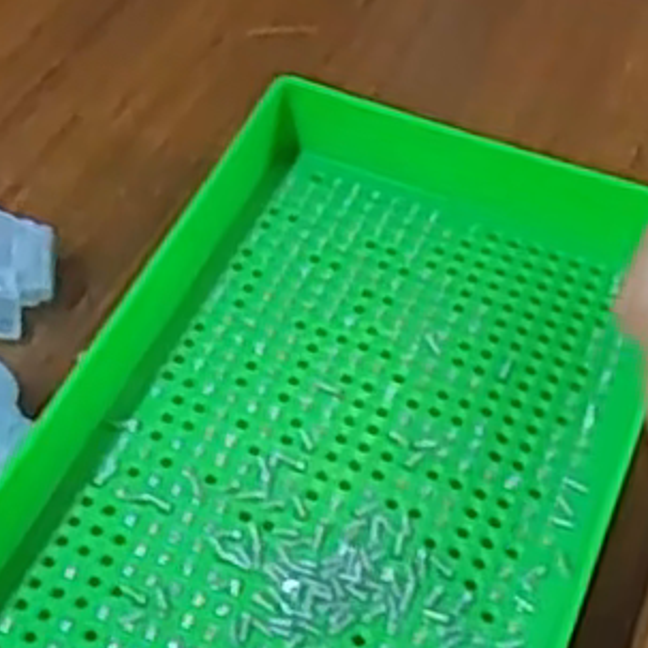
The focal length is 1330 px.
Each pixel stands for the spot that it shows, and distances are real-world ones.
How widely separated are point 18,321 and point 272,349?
82 millimetres

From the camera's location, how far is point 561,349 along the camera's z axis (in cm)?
41.5

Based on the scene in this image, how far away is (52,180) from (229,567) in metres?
0.17

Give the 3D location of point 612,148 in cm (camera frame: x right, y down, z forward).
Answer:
(10.6, -6.5, 49.8)

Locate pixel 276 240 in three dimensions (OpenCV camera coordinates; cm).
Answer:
(-1.6, -2.7, 43.5)

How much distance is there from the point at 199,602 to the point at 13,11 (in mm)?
275

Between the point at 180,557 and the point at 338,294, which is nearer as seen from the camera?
the point at 180,557

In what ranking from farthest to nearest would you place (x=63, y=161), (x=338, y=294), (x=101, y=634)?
(x=63, y=161), (x=338, y=294), (x=101, y=634)

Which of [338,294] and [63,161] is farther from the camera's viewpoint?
[63,161]

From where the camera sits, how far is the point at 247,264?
16.83 inches

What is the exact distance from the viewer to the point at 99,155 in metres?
0.48

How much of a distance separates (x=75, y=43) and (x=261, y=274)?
0.15 metres

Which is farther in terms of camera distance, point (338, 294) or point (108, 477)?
point (338, 294)

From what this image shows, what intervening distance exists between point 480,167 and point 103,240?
0.421ft

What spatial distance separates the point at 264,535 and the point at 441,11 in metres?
0.26

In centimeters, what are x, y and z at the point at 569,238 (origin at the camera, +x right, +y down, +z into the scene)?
(8.0, -2.8, 43.8)

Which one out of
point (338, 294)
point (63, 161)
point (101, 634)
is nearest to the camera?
point (101, 634)

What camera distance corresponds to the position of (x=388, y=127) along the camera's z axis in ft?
1.45

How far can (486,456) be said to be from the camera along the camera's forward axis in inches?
15.20

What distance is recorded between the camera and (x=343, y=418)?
1.282ft

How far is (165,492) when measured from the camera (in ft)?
1.22

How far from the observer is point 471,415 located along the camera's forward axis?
1.295ft

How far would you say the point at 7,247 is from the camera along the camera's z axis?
40.7 cm
